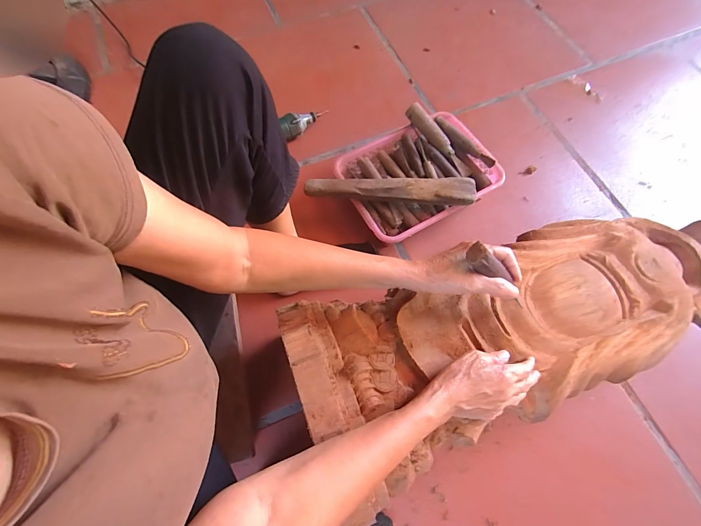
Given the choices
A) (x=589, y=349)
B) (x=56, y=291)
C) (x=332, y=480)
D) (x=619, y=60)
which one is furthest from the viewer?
(x=619, y=60)

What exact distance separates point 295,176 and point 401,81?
631mm

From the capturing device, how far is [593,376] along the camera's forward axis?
472mm

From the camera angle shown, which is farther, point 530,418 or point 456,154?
point 456,154

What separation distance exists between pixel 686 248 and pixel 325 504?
71.0cm

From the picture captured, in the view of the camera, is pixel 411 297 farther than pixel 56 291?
Yes

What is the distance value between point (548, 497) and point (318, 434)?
1.495ft

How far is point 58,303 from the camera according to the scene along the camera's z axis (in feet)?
0.591

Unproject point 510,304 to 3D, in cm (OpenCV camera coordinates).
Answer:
(23.9, 6.2, 47.9)

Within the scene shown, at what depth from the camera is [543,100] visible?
0.880 meters

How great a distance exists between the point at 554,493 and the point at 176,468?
618 millimetres

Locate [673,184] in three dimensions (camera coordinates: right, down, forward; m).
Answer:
(0.781, -0.190, 0.774)

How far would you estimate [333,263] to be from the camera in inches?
15.57

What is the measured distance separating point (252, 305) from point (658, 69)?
1.304 m

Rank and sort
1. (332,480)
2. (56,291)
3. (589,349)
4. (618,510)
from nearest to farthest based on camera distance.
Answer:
(56,291)
(332,480)
(589,349)
(618,510)

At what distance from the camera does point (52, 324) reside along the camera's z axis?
0.593 ft

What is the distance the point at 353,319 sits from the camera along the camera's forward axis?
0.456m

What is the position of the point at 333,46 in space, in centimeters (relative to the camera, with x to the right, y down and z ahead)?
(-4.8, -62.9, 92.9)

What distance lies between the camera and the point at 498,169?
69.2cm

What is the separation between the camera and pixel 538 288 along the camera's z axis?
0.500m

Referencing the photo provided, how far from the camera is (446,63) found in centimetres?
94.2

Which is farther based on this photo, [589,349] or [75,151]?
[589,349]

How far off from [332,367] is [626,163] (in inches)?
35.43
